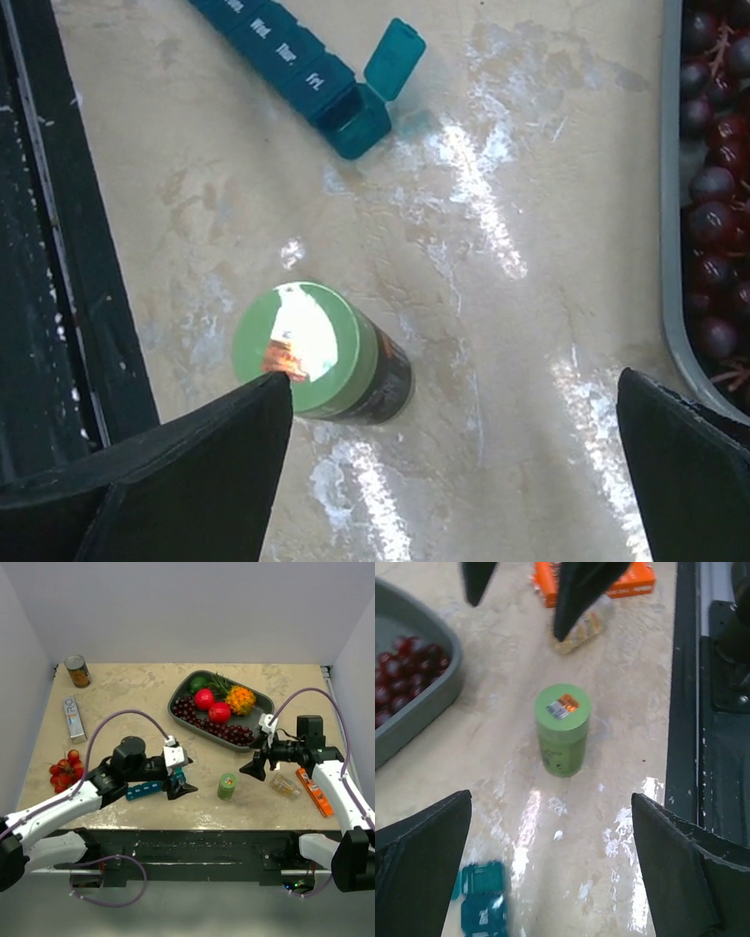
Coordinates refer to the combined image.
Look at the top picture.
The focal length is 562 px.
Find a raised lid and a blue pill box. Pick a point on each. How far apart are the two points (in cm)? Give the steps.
Raised lid: pixel (393, 53), depth: about 31.4 cm
Blue pill box: pixel (269, 32), depth: about 34.1 cm
Difference in the image plane: about 8.4 cm
Depth difference = 34.1 - 31.4 = 2.7 cm
Distance = sqrt(difference in the image plane^2 + depth difference^2) = sqrt(8.4^2 + 2.7^2) = 8.8 cm
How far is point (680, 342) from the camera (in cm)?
23.0
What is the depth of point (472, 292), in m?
0.311
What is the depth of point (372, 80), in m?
0.324
